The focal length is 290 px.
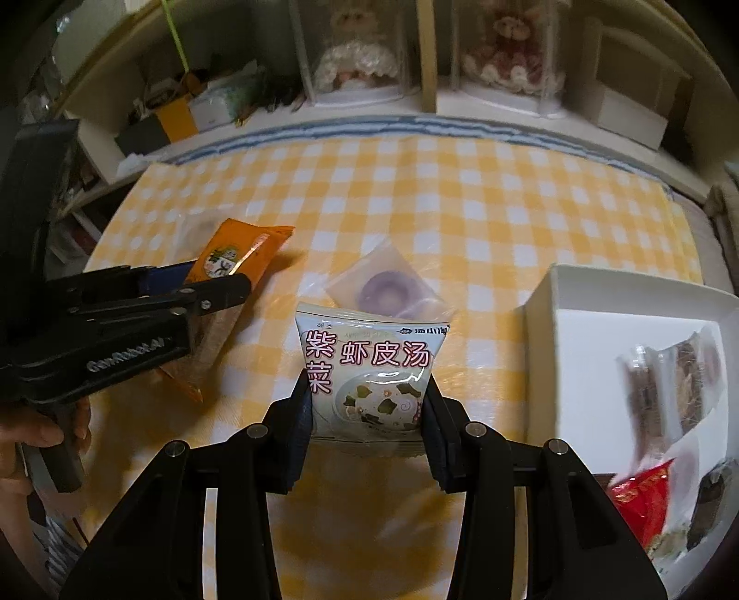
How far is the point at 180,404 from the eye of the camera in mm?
163

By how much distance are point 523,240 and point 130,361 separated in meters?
0.246

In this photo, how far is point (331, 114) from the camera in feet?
1.036

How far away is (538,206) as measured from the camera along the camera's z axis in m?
0.198

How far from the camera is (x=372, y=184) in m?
0.227

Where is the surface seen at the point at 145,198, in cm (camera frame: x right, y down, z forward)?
(-28.1, -13.4, 27.0)

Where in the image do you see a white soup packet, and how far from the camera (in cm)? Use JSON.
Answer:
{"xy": [369, 364], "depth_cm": 9.7}

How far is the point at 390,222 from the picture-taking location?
8.21 inches

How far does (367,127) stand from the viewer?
0.270 meters

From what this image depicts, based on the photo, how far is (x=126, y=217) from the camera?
0.839 feet

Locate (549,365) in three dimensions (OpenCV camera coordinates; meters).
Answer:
(0.093, 0.031, 0.118)

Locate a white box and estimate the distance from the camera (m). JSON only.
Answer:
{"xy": [545, 295], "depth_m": 0.134}

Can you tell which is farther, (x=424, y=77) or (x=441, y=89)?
(x=441, y=89)

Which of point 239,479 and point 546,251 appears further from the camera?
point 546,251

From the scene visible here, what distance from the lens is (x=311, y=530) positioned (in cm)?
12.4

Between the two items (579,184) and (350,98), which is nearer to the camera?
(579,184)

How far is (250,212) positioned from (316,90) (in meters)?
0.242

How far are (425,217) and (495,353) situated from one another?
0.366 ft

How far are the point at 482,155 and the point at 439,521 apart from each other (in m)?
0.287

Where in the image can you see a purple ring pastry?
(385, 288)
